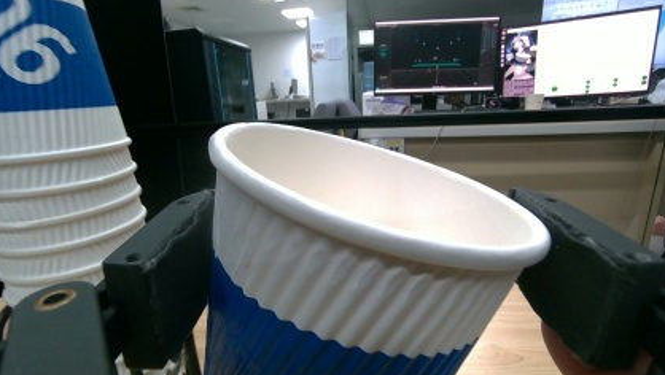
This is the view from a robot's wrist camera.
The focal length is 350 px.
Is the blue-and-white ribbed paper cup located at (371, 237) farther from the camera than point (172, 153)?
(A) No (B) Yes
A
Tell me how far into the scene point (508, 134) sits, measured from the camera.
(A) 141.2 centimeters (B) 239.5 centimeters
A
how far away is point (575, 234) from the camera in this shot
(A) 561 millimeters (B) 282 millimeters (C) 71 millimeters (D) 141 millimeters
C
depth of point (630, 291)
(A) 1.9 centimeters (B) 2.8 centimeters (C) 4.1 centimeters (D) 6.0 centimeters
D
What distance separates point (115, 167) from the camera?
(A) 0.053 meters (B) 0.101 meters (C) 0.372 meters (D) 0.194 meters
D
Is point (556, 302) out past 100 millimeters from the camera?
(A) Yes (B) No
B
